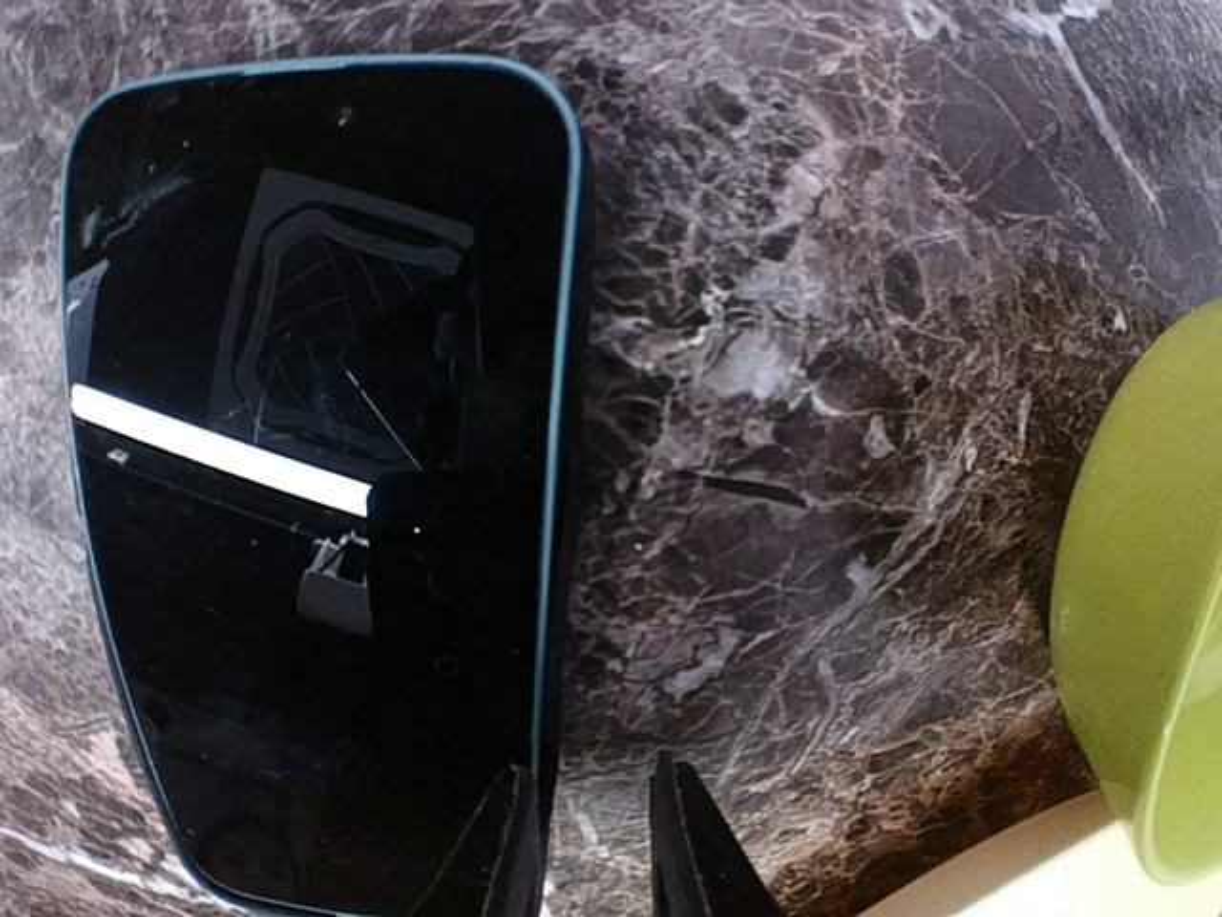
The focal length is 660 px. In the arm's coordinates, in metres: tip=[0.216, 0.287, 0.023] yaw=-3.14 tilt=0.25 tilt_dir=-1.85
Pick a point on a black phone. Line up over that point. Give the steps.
Black phone: at (325, 256)
Going straight down, the gripper lands at: (590, 743)
Offset right in the image ≈ -0.035 m
Offset up in the image ≈ 0.080 m
Image right, in the arm's axes = (cos(yaw), sin(yaw)) = (cos(-3.14), sin(-3.14)) = (-1.000, -0.002)
Image up, in the arm's axes = (-sin(yaw), cos(yaw)) = (0.002, -1.000)
Move = offset right × image right + offset up × image up = -0.035 × (-1.000, -0.002) + 0.080 × (0.002, -1.000) = (0.035, -0.080) m
New position = tip + move = (0.216, 0.287) + (0.035, -0.080) = (0.251, 0.207) m
Length of the move = √(0.035² + (-0.080)²) = 0.087 m
Lined up before the move (within 0.02 m)? 0.087 ≥ 0.02, so no
